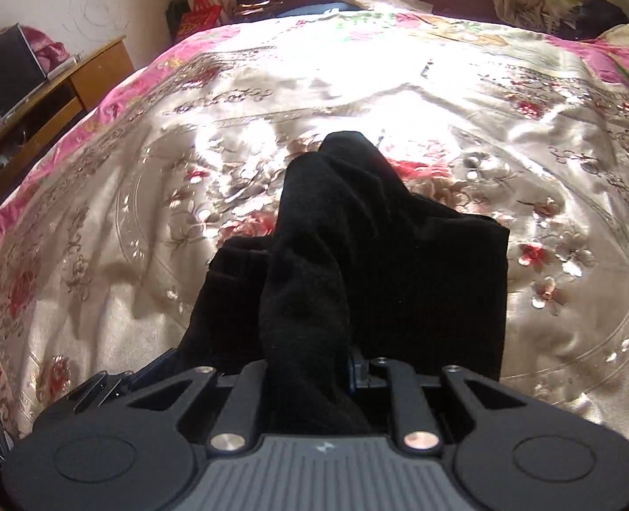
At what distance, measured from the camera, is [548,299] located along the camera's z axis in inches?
9.44

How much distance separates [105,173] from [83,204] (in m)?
0.07

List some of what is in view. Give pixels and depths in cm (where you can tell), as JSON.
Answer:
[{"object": "bedspread", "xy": [548, 169], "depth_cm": 34.7}, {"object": "pants", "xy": [372, 245]}, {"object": "wooden desk", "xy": [64, 86]}]

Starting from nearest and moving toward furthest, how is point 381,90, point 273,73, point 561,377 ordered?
point 561,377, point 381,90, point 273,73

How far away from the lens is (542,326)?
0.741 feet

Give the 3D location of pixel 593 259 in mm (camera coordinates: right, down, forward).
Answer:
(285, 1, 247)

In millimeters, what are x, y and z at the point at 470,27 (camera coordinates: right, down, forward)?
(459, -692, 725)

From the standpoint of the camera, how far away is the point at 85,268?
35.0cm

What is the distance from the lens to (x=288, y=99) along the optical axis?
0.51 meters

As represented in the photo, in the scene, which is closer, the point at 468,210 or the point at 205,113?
the point at 468,210

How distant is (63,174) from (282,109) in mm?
527

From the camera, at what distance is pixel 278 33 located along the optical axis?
855 millimetres

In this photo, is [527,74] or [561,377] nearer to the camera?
[561,377]

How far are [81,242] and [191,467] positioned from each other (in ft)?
1.50

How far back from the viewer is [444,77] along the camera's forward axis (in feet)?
1.64

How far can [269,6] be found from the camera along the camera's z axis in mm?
1542

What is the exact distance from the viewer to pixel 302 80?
1.819 ft

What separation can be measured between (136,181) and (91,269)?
152mm
